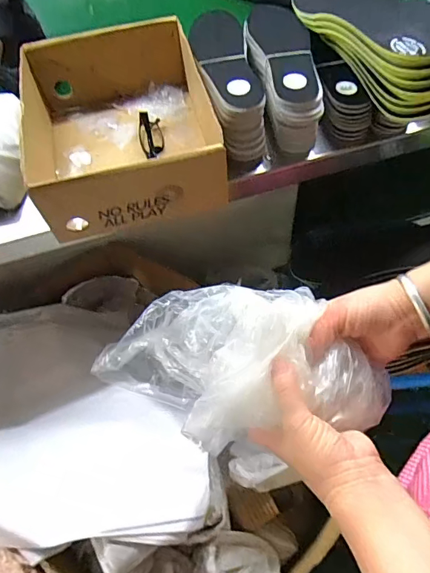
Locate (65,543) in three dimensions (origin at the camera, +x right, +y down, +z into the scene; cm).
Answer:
(-19.4, 33.1, 56.4)

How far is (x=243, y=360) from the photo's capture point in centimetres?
34.2

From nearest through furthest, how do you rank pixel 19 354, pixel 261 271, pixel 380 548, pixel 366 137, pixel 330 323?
pixel 380 548
pixel 330 323
pixel 366 137
pixel 19 354
pixel 261 271

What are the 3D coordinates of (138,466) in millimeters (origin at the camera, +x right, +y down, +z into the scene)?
(-109, 256, 620)

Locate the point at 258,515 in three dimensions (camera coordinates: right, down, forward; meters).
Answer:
(0.077, 0.399, 0.762)

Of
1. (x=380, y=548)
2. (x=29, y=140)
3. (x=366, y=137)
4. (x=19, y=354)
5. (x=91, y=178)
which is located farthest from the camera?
(x=19, y=354)

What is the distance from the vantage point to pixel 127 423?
64.9 cm

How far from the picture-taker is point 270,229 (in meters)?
0.961

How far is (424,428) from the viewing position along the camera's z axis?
78.4 centimetres

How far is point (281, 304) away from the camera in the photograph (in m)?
0.364

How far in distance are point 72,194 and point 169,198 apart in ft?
0.347

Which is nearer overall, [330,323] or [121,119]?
[330,323]

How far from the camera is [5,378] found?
699 millimetres

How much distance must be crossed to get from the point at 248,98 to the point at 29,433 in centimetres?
56.1

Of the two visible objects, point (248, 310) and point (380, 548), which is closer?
point (380, 548)

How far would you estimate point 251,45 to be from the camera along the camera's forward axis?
0.574 meters

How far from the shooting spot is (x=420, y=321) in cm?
34.6

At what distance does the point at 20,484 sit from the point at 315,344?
0.491 metres

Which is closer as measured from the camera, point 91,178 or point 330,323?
point 330,323

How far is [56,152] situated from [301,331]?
424mm

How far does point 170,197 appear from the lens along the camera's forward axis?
1.641ft

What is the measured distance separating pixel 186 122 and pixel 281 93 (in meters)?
0.160

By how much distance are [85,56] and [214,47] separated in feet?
0.601
